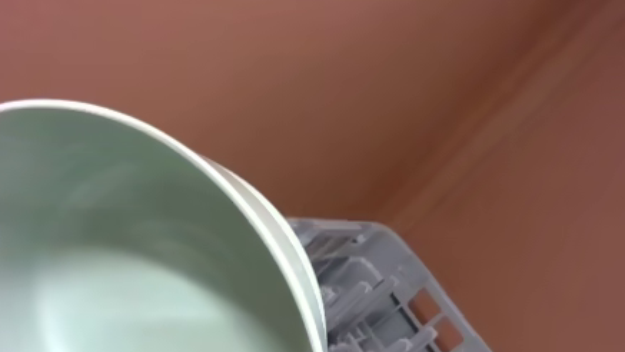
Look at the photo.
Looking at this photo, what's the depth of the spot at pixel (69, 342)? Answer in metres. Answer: 0.140 metres.
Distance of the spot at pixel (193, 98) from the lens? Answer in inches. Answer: 12.1 inches.
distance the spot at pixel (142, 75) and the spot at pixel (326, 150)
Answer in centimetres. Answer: 20.2 centimetres.
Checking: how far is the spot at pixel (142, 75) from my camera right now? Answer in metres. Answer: 0.275 metres.
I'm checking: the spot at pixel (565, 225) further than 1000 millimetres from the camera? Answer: No.
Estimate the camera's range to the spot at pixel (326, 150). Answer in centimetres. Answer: 43.9 centimetres.
